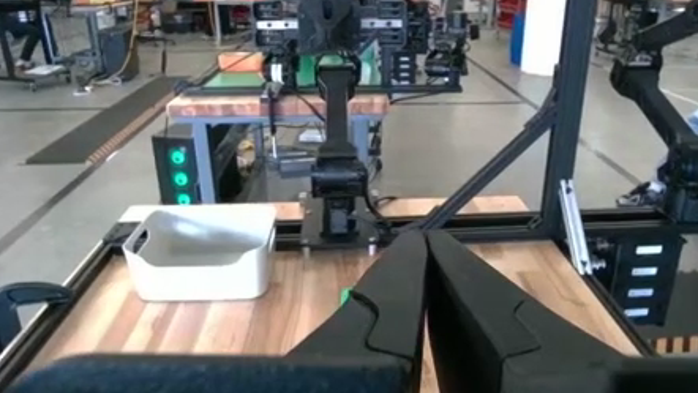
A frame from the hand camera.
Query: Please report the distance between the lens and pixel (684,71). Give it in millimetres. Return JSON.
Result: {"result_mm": 4873}
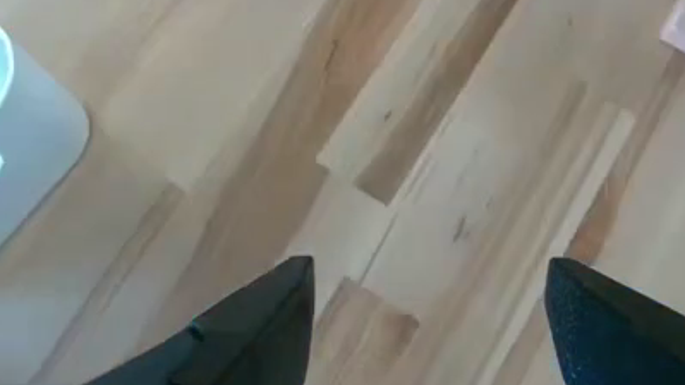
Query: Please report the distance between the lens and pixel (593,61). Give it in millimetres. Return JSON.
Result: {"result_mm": 291}
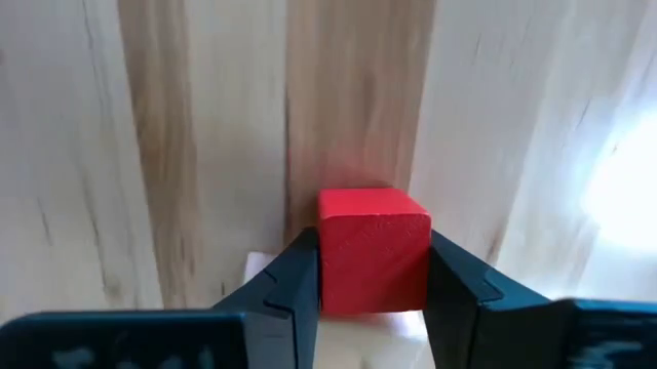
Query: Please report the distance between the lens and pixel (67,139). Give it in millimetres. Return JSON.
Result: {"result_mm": 97}
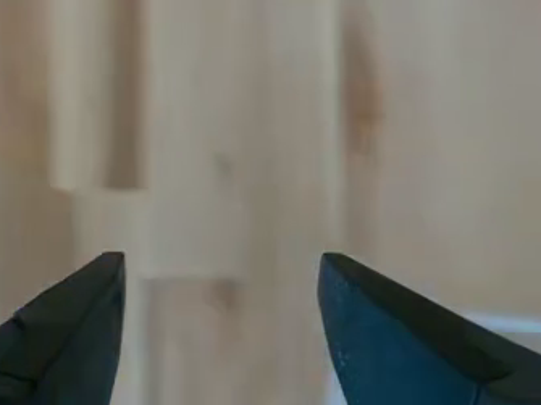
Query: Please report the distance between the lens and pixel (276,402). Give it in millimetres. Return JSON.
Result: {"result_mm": 232}
